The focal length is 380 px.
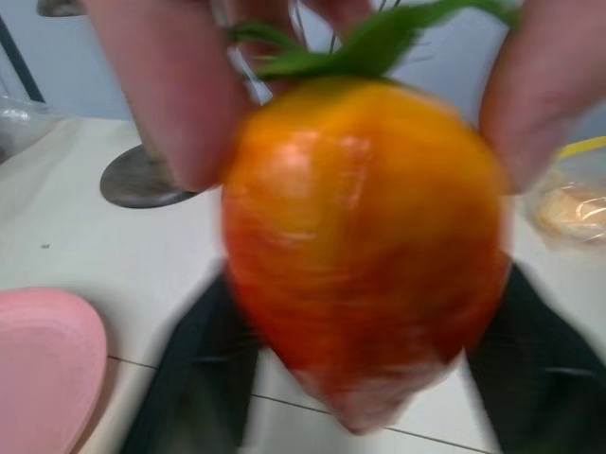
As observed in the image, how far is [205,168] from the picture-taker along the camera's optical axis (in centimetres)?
6.4

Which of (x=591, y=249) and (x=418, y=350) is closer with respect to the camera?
(x=418, y=350)

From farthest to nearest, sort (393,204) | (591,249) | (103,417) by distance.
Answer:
1. (591,249)
2. (103,417)
3. (393,204)

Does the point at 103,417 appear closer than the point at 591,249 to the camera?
Yes

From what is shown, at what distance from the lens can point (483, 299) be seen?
0.199ft

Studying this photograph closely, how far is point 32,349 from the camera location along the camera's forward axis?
299mm

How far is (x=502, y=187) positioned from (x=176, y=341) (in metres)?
0.06

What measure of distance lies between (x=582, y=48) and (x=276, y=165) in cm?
4.7

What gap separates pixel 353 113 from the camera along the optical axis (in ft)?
0.18

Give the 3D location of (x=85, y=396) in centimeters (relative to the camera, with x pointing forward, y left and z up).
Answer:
(26.5, 15.3, -12.3)

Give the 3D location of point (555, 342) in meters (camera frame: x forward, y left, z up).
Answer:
(0.060, -0.042, -0.019)

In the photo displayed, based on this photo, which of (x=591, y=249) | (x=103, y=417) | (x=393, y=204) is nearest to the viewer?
(x=393, y=204)

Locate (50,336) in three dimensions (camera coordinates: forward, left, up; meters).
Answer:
(0.305, 0.205, -0.091)

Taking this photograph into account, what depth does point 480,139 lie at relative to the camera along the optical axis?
0.200 feet

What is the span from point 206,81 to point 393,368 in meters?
0.06

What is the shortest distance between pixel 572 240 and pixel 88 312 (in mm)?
449

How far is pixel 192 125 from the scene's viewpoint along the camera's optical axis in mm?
62

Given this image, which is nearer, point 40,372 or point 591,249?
point 40,372

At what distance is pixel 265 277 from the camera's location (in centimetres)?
5.8

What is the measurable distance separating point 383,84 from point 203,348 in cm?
5.1

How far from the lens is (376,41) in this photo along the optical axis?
58 mm

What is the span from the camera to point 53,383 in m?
0.28
